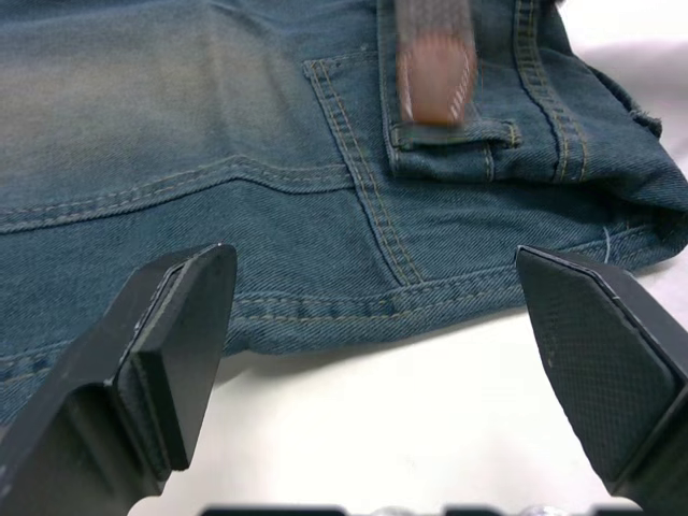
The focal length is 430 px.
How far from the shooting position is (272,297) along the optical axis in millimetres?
144

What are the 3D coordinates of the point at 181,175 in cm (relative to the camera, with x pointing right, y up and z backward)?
(-6.8, 3.3, -17.5)

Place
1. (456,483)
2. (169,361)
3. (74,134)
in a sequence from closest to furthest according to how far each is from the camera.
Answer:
(169,361) → (456,483) → (74,134)

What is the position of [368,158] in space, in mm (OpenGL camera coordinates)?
(11, 43, -188)

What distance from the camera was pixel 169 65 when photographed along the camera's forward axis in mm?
217

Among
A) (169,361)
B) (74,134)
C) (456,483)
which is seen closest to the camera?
(169,361)

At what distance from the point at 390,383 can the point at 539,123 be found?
0.12m

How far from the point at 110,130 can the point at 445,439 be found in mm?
188

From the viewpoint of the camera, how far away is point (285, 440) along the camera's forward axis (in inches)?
5.47

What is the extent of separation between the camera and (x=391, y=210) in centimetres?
17.6

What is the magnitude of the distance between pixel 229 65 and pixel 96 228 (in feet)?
0.36

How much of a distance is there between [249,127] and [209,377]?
14.2cm

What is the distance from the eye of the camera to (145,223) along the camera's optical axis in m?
0.16

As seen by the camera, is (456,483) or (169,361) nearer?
(169,361)

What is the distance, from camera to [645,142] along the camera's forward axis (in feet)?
0.56

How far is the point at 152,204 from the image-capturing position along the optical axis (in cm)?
16.7

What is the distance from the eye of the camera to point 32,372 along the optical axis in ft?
0.42

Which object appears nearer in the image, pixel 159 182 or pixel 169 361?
pixel 169 361

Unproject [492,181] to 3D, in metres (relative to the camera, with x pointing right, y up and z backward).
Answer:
(0.063, 0.032, -0.179)

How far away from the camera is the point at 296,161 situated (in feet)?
0.61

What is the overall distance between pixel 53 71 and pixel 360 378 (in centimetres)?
21.1

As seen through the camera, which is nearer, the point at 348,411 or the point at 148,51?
the point at 348,411

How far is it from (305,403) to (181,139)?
12.6cm
